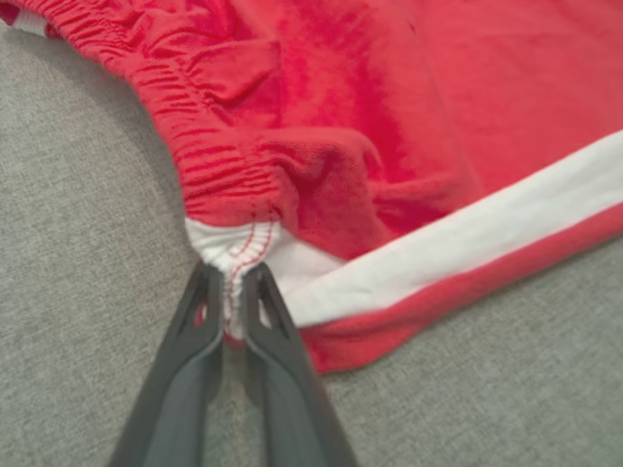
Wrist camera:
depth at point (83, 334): 10.1 cm.
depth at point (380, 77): 14.4 cm.
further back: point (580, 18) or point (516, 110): Point (580, 18).
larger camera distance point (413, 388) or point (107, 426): Point (413, 388).
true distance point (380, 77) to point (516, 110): 5.9 cm.
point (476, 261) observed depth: 12.8 cm.
